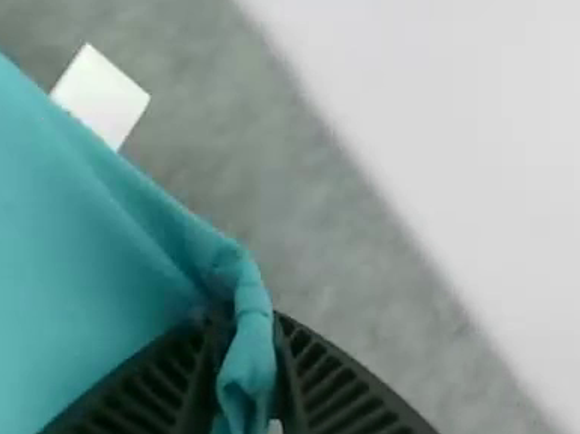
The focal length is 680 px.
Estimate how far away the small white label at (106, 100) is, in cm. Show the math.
True size ~ 3.4 cm
Edge pixels: (67, 68), (134, 124)
Size in the image = sqrt((134 - 67)**2 + (124 - 68)**2) = 87 px
Distance from the camera = focal length * true size / size in the image = 680 * 3.4 / 87 = 26.6 cm
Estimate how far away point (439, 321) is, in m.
0.415
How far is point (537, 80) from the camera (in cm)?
28.9
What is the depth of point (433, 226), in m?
0.390
